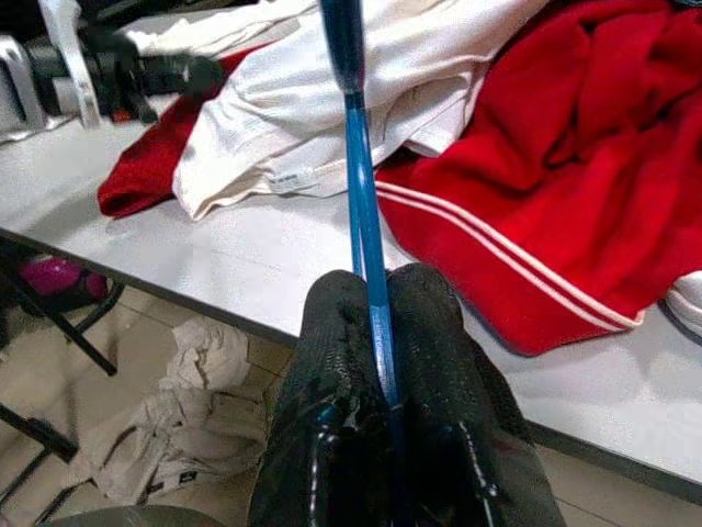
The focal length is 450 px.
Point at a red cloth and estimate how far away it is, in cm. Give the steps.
Location: (139, 181)
Endpoints: (119, 216), (198, 97)
Size in the image = √((198 - 119)² + (216 - 97)²) = 143 px
True size ≈ 12.0 cm
Depth = focal length · true size / size in the image = 450 · 12.0 / 143 = 37.8 cm
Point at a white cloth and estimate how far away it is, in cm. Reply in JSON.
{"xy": [269, 136], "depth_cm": 30.7}
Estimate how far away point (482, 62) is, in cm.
25.9
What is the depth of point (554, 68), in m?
0.237
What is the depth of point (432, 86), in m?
0.269
